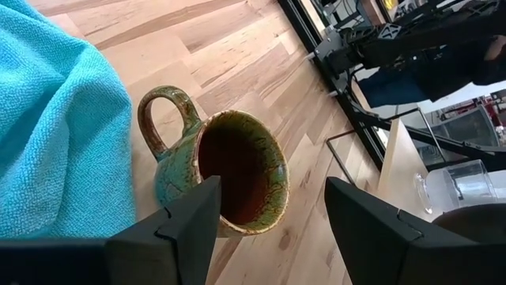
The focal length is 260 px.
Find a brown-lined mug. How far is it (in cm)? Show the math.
Pixel: (227, 146)
Endpoints: (146, 143), (288, 195)
Span in pixels = √((288 - 146)² + (195 - 143)²) = 151 px
Actual span ≈ 14.0 cm
Distance = focal length · actual span / span in pixels = 260 · 14.0 / 151 = 24.1 cm
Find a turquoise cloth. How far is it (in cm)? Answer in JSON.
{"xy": [67, 195], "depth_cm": 19.8}
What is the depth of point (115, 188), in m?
0.219
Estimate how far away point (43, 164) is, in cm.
17.8
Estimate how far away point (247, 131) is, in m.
0.240
